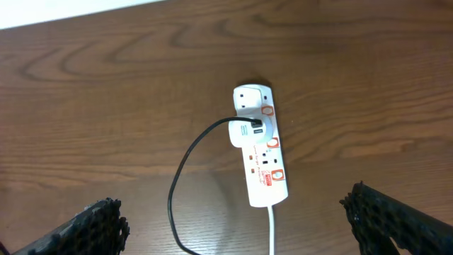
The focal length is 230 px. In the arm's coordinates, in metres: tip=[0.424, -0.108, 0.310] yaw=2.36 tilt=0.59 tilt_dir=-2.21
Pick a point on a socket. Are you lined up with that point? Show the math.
Socket: at (261, 153)
Where the gripper would land: (241, 174)
Gap right in the image ≈ 0.033 m
Gap up in the image ≈ 0.036 m
Image right, in the arm's axes = (cos(yaw), sin(yaw)) = (cos(2.36), sin(2.36)) = (-0.710, 0.704)
Image up, in the arm's axes = (-sin(yaw), cos(yaw)) = (-0.704, -0.710)
Move = gap right * image right + gap up * image up = 0.033 * (-0.710, 0.704) + 0.036 * (-0.704, -0.710) = (-0.049, -0.002) m
New position = tip + move = (0.424, -0.108) + (-0.049, -0.002) = (0.375, -0.110) m
Length of the move = sqrt((-0.049)^2 + (-0.002)^2) = 0.049 m
Lined up (within 0.02 m)? 0.049 >= 0.02, so no
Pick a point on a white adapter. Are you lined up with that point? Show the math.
White adapter: at (247, 133)
Where the gripper would land: (241, 174)
Gap right in the image ≈ 0.010 m
Gap up in the image ≈ 0.065 m
Image right, in the arm's axes = (cos(yaw), sin(yaw)) = (cos(2.36), sin(2.36)) = (-0.710, 0.704)
Image up, in the arm's axes = (-sin(yaw), cos(yaw)) = (-0.704, -0.710)
Move = gap right * image right + gap up * image up = 0.010 * (-0.710, 0.704) + 0.065 * (-0.704, -0.710) = (-0.053, -0.039) m
New position = tip + move = (0.424, -0.108) + (-0.053, -0.039) = (0.371, -0.147) m
Length of the move = sqrt((-0.053)^2 + (-0.039)^2) = 0.066 m
Lined up (within 0.02 m)? 0.066 >= 0.02, so no
